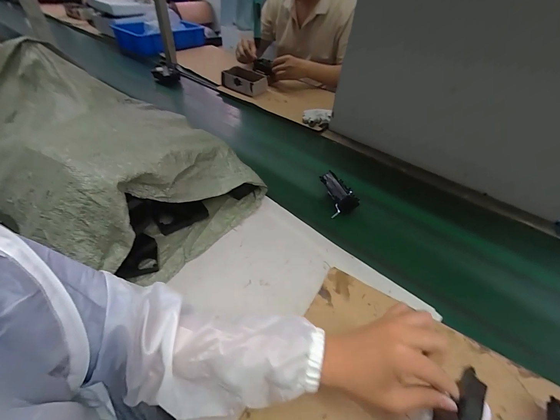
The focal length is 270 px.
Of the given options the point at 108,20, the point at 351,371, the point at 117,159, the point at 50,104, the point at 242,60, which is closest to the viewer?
the point at 351,371

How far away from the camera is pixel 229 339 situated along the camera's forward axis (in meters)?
0.31

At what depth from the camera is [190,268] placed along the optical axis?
0.52 meters

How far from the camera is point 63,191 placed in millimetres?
443

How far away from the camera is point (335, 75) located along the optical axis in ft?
4.29

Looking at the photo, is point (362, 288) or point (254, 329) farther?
point (362, 288)

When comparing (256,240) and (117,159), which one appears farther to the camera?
(256,240)

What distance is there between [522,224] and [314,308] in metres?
0.70

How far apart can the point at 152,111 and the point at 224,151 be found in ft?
0.83

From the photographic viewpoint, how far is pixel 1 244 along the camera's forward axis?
233mm

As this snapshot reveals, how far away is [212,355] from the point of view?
0.30 m

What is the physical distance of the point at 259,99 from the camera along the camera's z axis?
113.8cm

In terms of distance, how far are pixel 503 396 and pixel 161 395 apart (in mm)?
488

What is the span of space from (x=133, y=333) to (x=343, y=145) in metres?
0.78

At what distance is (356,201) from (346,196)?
0.117ft

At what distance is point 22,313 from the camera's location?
0.731 feet

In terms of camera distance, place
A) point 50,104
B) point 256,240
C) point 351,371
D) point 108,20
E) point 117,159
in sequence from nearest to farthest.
point 351,371, point 117,159, point 256,240, point 50,104, point 108,20

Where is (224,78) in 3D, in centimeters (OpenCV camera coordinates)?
(-26.1, -61.6, 125.2)

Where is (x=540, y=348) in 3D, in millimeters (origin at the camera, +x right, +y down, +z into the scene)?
(471, 250, 485)

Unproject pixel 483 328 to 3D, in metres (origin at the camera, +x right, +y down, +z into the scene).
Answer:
(0.383, 0.223, 0.504)

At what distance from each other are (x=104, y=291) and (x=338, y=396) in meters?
0.34

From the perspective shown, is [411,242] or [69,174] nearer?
[69,174]

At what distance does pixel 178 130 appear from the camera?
63.7 centimetres
